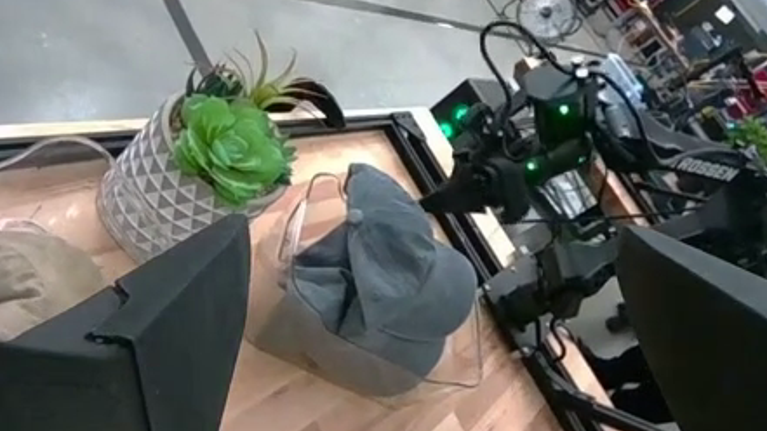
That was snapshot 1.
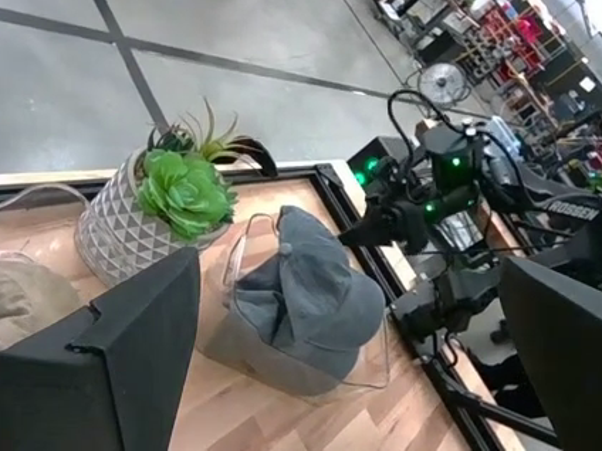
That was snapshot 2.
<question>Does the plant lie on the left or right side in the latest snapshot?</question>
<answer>Left.</answer>
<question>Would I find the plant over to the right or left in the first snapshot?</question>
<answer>Left.</answer>
